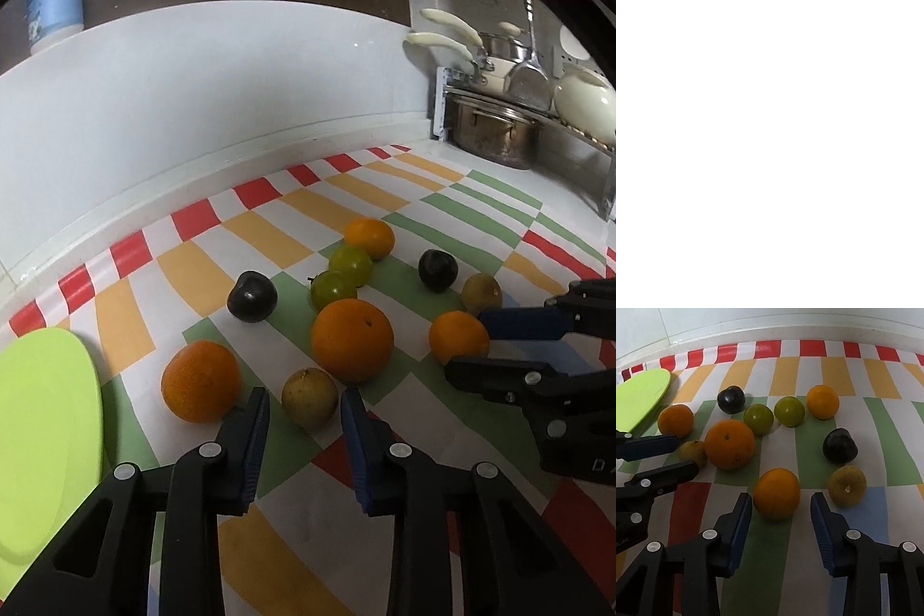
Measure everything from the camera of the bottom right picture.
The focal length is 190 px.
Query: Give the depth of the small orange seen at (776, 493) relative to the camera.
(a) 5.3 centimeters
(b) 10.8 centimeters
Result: (b)
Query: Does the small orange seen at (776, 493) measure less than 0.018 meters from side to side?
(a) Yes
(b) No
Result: (b)
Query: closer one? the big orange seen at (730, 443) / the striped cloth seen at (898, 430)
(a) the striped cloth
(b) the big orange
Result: (b)
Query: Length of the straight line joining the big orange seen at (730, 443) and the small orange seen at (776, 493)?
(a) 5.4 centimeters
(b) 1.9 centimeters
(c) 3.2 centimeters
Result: (a)
